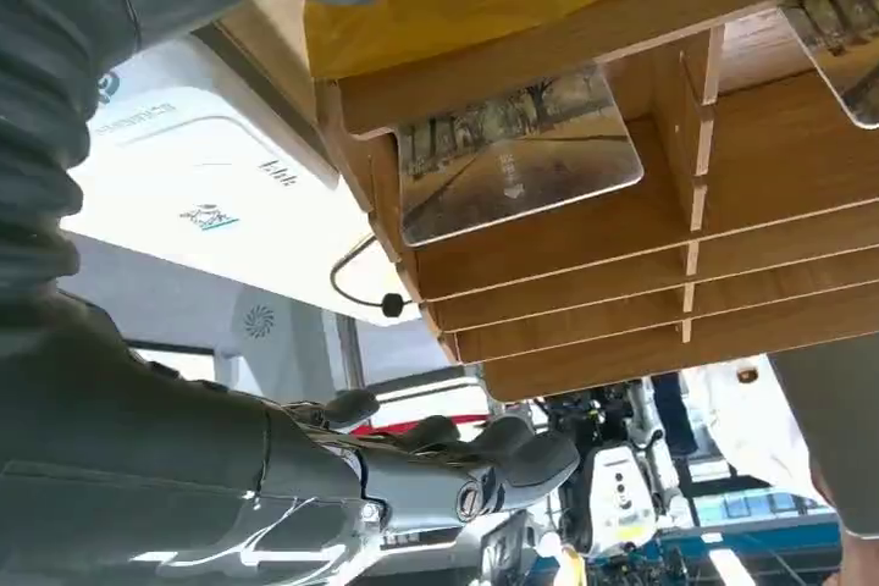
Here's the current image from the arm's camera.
the card width across ... 0.056 meters.
lens-to-card distance ... 0.130 meters.
